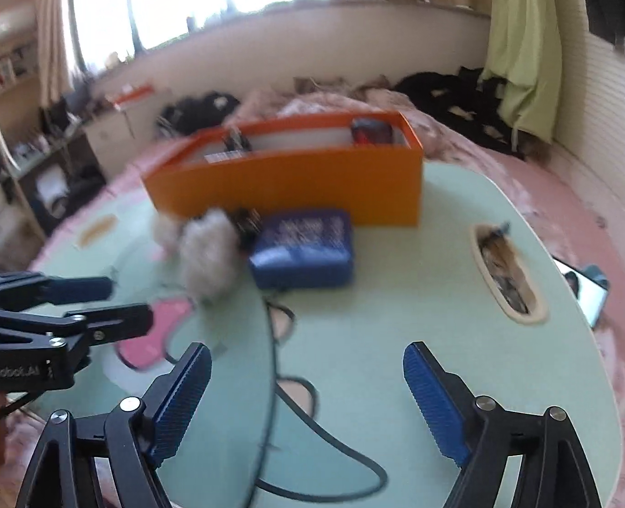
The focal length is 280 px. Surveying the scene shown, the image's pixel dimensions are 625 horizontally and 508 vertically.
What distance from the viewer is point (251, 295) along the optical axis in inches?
7.22

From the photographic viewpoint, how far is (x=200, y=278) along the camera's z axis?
0.577 ft

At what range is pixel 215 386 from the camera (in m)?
0.132

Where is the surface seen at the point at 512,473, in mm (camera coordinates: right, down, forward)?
(98, 102, 77)

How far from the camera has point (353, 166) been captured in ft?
0.648

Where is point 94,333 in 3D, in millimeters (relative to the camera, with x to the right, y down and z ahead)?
(-124, 42, 120)

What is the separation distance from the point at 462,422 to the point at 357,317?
10.3 cm

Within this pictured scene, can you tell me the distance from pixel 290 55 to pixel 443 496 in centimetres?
139.3

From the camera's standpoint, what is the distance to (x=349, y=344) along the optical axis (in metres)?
0.143

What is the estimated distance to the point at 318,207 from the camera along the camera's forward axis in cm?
22.7

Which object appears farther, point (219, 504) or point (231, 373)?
point (231, 373)

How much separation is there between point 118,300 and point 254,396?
16.0cm

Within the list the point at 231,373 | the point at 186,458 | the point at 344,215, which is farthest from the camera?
the point at 344,215

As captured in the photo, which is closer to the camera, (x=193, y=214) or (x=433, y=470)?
(x=433, y=470)

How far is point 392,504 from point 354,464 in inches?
1.00

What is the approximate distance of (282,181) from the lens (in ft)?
0.707

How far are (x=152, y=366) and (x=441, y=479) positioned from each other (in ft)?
0.561

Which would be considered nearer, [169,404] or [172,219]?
[169,404]

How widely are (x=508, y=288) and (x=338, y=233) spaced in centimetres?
13.1

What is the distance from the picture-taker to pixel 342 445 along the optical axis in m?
0.102

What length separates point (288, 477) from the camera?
9.1 cm

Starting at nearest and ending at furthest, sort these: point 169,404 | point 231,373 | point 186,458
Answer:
1. point 169,404
2. point 186,458
3. point 231,373

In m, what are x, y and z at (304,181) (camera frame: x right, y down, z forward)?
(-0.006, -0.056, 0.213)
